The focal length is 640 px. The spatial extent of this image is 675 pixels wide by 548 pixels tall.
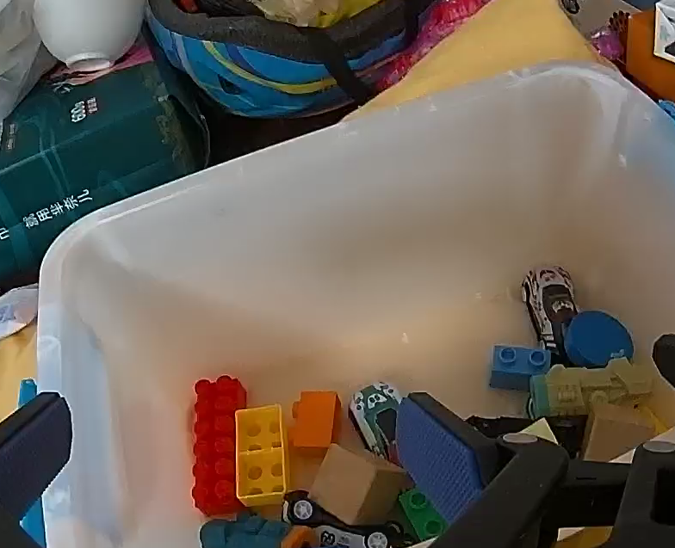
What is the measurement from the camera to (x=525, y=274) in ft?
1.189

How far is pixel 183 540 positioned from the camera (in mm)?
265

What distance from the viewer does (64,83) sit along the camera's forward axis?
49.7 centimetres

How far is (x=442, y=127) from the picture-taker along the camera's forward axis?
10.85 inches

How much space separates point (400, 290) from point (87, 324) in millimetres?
167

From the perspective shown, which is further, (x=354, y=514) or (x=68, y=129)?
(x=68, y=129)

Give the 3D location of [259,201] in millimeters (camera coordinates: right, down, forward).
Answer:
(-33, -31, 274)

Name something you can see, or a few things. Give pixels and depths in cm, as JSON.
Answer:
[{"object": "yellow brick", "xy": [261, 452], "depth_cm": 30.5}, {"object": "translucent white bin", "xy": [319, 155], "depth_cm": 26.7}, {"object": "green package", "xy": [44, 181], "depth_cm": 43.8}, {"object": "red brick", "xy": [216, 443], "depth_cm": 31.3}, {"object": "white bowl", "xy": [89, 13], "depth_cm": 44.6}, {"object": "blue helmet", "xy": [276, 60], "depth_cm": 44.1}]

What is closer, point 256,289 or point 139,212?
point 139,212

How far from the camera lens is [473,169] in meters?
0.298

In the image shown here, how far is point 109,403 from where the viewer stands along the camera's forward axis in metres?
0.238

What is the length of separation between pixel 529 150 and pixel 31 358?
30.2cm

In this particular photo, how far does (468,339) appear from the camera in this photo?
352mm

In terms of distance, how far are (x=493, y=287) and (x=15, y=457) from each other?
30.1 centimetres

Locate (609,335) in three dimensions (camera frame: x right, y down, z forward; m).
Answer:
(0.142, 0.032, 0.311)

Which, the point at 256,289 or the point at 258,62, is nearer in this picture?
the point at 256,289

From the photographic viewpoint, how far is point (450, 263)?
34.0 centimetres

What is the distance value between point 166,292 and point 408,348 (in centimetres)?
13.9
